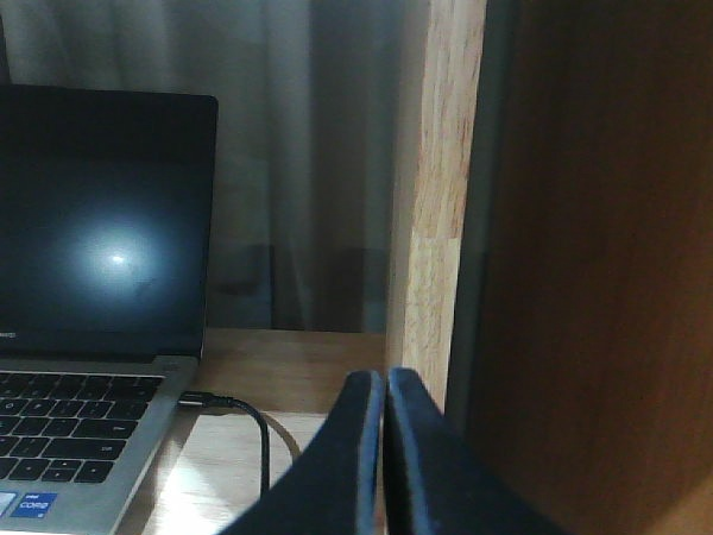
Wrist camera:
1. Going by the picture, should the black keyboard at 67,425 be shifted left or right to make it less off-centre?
Right
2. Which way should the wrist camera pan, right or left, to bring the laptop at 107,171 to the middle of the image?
Left
